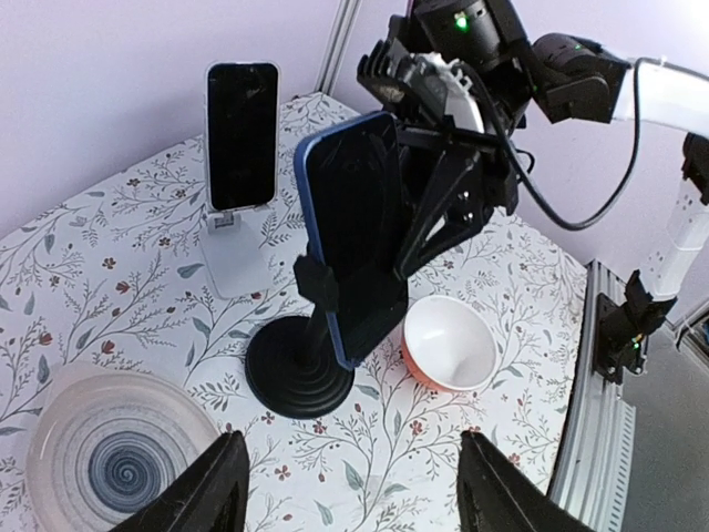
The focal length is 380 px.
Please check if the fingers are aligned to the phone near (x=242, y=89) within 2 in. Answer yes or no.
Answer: no
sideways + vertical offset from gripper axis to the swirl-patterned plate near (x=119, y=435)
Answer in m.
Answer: left: 0.20 m / down: 0.16 m
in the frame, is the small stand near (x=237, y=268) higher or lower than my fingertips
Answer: higher
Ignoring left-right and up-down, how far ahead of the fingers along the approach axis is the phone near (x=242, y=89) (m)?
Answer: 0.29 m
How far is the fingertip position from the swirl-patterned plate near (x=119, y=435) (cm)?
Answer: 28 cm
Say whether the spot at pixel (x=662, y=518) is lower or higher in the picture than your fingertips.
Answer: lower
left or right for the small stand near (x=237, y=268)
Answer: left
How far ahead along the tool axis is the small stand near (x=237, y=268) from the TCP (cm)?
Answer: 31 cm
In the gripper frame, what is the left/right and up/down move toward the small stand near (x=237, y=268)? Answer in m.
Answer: left: 0.13 m / down: 0.10 m
